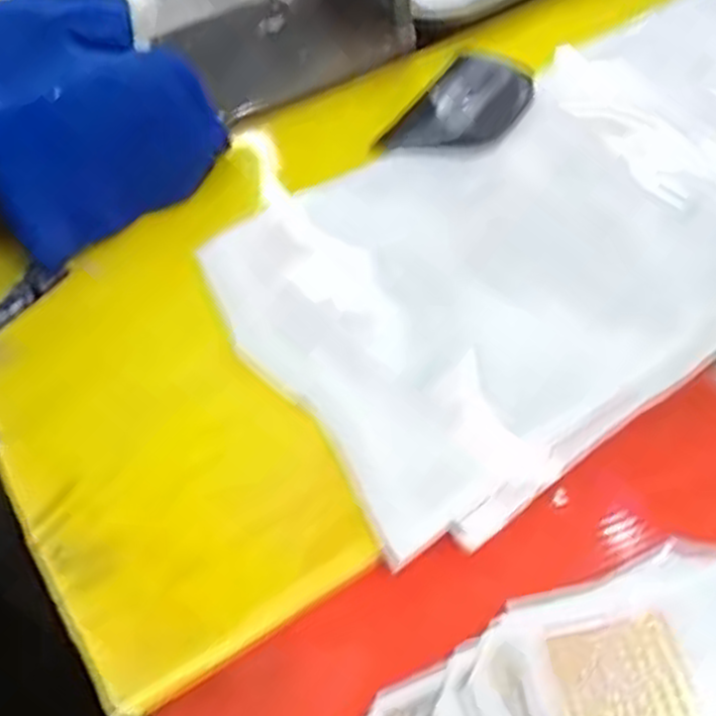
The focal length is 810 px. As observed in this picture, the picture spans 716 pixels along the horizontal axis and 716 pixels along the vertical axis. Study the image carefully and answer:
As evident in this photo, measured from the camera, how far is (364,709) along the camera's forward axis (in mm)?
226

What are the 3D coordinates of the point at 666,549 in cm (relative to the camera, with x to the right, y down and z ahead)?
(9.4, 5.8, 23.5)

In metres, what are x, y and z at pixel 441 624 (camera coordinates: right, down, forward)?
(0.025, 0.078, 0.234)

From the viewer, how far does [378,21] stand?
424 mm

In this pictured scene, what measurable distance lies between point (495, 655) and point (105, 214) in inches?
9.55

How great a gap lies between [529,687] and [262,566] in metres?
0.090

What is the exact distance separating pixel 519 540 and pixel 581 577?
21 mm

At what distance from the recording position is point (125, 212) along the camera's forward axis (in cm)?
36.0

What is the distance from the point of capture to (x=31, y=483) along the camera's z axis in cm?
28.2

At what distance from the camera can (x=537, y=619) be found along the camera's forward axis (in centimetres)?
23.0

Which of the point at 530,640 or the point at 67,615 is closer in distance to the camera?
the point at 530,640

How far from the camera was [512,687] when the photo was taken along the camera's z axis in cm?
22.2

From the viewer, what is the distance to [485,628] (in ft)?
0.761

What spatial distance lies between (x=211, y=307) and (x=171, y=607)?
4.97 inches

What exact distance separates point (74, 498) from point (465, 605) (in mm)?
134

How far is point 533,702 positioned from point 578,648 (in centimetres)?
1.9

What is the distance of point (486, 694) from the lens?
0.729 feet

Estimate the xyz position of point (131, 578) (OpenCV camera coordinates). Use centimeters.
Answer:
(-6.9, 6.9, 25.9)

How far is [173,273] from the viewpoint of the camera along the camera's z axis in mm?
351
